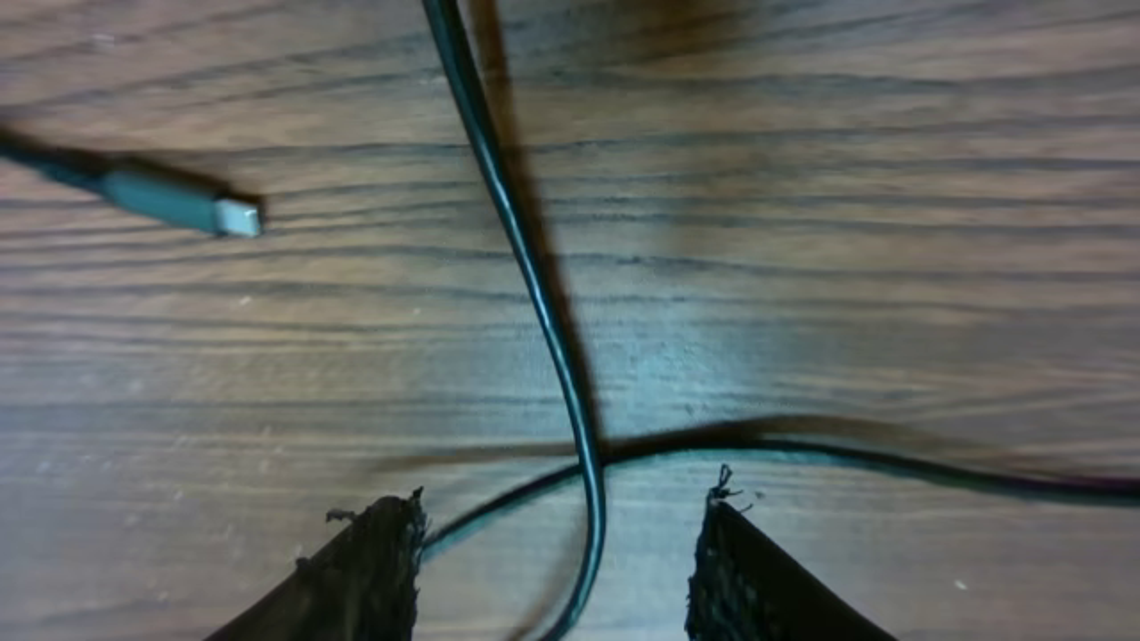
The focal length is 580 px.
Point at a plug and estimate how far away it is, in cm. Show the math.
Pixel: (179, 196)
Edges: (103, 179), (261, 222)
Size in pixels = √((261 - 103)² + (222 - 179)²) = 164 px
Physical size ≈ 3.2 cm
Distance from the camera = focal length · physical size / size in pixels = 580 · 3.2 / 164 = 11.3 cm
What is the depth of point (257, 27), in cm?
10.4
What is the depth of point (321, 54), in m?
0.105
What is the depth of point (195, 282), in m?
0.133
